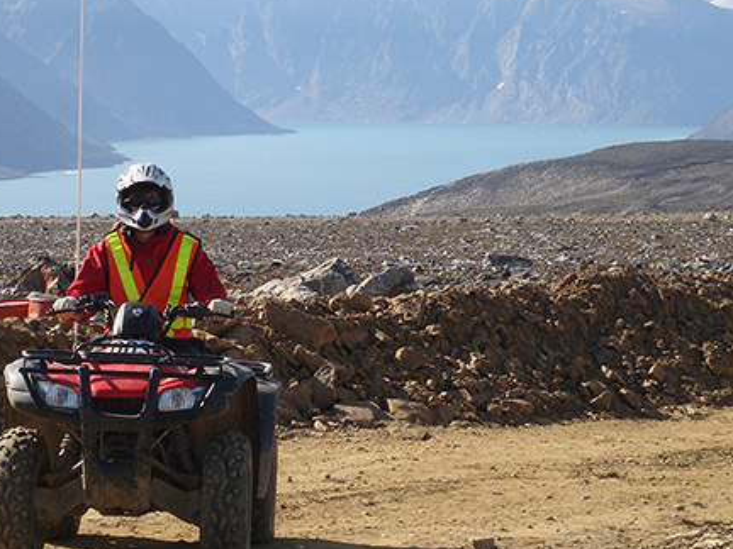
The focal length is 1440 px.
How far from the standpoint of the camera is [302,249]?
37751 mm

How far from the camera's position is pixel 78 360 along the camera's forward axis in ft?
22.4

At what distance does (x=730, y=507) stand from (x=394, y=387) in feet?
14.7

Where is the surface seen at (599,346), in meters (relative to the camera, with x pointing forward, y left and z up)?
(14.50, -2.35, -0.73)

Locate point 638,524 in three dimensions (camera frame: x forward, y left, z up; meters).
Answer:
(8.49, -1.60, -1.47)

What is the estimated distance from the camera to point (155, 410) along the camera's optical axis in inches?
259

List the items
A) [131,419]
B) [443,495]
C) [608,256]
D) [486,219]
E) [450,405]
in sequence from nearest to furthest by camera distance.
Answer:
[131,419] → [443,495] → [450,405] → [608,256] → [486,219]

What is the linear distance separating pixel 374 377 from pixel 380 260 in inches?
799

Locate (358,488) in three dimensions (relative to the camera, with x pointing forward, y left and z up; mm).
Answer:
(9868, 52, -1467)

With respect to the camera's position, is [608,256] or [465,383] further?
[608,256]

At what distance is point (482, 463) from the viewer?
1088cm

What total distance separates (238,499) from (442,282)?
66.6 feet

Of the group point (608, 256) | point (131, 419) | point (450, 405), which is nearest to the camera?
point (131, 419)

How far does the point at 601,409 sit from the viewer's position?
13513 millimetres

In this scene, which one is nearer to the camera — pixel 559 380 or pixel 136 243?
pixel 136 243

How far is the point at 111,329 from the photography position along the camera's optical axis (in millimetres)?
7287

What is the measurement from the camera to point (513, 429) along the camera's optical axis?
41.7 feet

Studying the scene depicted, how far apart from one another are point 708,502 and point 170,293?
4020 mm

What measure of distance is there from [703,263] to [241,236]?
16.9 metres

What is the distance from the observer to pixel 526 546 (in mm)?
7833

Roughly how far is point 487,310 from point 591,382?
4.22 ft

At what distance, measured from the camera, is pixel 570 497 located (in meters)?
9.53

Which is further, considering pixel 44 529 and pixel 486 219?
pixel 486 219
